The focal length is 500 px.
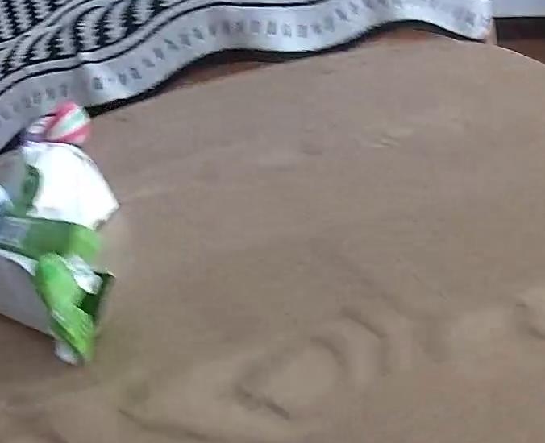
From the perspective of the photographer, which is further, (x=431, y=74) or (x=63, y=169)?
(x=431, y=74)

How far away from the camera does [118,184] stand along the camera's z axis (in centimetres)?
37.1

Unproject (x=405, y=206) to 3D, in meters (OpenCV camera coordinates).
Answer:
(0.076, -0.011, 0.279)

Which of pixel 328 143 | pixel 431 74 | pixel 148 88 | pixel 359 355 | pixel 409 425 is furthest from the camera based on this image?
pixel 148 88

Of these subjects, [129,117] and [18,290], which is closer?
[18,290]

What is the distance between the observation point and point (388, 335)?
207 millimetres

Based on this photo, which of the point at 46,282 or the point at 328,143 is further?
the point at 328,143

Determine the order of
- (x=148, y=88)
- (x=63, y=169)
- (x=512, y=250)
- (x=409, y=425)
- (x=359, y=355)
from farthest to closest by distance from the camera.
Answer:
1. (x=148, y=88)
2. (x=63, y=169)
3. (x=512, y=250)
4. (x=359, y=355)
5. (x=409, y=425)

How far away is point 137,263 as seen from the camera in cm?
28.3

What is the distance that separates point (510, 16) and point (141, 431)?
2.114 meters

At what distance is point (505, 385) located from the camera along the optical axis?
6.91 inches

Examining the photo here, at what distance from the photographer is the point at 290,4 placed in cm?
96.2

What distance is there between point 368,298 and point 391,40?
0.946 metres

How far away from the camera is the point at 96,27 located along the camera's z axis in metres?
0.985

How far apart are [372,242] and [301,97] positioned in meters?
0.211

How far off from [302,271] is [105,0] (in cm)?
139.3

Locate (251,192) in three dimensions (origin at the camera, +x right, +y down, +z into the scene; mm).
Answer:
(-13, -19, 320)

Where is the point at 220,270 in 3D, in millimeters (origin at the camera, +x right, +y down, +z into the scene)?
(-28, 26, 262)

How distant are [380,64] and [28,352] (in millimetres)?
400

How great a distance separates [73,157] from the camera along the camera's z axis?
1.030 feet

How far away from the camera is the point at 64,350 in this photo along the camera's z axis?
224 mm

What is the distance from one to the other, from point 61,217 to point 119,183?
0.085 m

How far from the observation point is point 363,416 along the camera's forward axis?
0.177m
